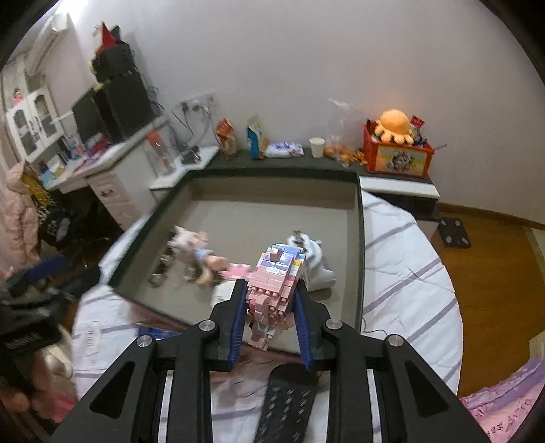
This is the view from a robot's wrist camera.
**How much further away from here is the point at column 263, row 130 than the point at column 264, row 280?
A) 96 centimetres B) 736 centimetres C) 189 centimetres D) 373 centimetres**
A) 96 centimetres

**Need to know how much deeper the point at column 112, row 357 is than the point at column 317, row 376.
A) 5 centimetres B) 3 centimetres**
B) 3 centimetres

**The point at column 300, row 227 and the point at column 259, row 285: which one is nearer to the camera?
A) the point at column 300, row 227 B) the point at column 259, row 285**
B) the point at column 259, row 285

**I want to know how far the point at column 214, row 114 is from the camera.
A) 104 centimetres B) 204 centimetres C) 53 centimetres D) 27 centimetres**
A) 104 centimetres

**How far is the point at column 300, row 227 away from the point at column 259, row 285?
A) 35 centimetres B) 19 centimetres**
B) 19 centimetres

